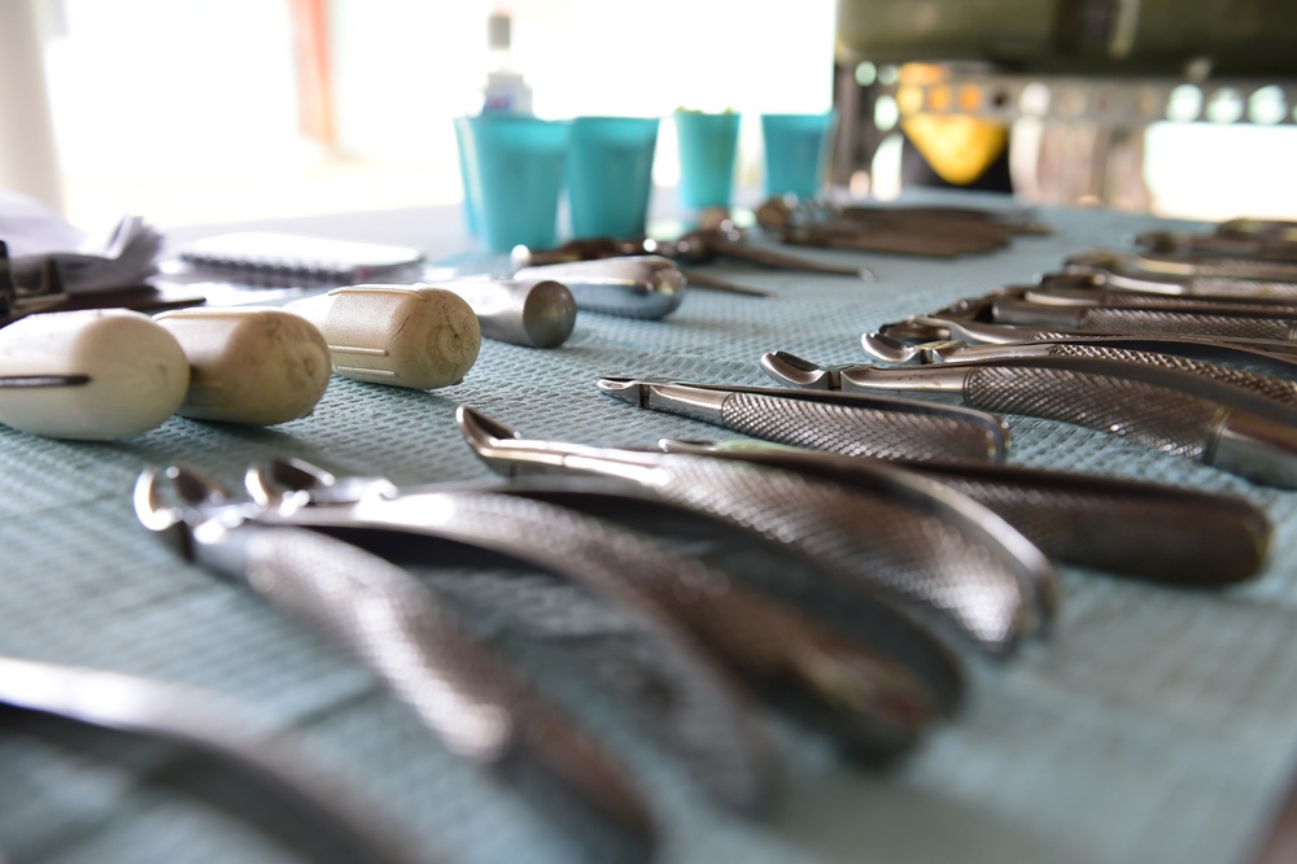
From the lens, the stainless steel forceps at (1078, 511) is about 32.2 centimeters away.
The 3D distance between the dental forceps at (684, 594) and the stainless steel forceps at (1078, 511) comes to 8.9 centimeters.
